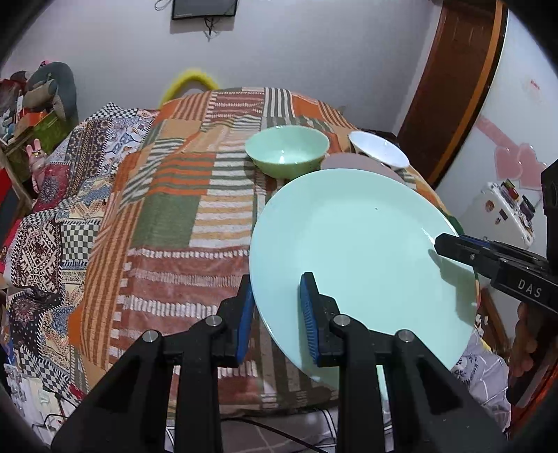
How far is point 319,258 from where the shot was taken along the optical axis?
0.449 feet

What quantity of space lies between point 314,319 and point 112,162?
78.3cm

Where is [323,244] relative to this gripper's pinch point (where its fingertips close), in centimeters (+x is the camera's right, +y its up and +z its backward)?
(2.9, 2.2, -1.2)

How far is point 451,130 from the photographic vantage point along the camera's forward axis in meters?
1.318

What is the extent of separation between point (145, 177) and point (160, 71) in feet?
3.987

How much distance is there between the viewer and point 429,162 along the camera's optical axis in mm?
1645

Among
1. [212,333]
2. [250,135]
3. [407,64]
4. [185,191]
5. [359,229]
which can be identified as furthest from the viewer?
[407,64]

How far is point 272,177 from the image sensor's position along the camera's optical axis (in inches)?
13.98

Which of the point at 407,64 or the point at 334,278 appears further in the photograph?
the point at 407,64

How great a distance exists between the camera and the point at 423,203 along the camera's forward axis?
166mm

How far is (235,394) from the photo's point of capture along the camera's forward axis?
0.157m

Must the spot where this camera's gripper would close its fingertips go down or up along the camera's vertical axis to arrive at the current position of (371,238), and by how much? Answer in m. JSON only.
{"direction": "up", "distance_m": 0.025}

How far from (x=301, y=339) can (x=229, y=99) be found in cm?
77.9

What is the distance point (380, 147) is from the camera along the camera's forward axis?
0.436 m

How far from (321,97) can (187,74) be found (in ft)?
3.525

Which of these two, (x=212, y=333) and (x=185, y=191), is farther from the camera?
(x=185, y=191)

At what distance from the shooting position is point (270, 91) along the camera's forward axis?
2.316 feet

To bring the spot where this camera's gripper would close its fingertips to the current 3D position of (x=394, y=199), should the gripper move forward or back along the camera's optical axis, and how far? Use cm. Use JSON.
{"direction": "forward", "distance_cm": 4.0}

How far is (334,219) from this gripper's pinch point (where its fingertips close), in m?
0.062

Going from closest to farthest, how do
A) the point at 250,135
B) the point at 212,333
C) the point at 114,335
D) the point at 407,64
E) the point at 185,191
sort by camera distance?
the point at 212,333
the point at 114,335
the point at 185,191
the point at 250,135
the point at 407,64

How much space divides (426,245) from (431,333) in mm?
76

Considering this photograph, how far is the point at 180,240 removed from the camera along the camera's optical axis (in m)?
0.264

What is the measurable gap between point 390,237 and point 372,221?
20 mm

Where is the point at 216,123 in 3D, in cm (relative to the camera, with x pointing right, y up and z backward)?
(-19.6, 31.1, -58.2)

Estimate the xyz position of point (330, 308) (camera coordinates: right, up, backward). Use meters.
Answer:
(0.022, -0.037, -0.088)

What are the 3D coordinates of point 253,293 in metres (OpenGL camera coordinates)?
(-0.014, -0.034, -0.105)

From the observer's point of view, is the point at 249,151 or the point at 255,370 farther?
the point at 249,151
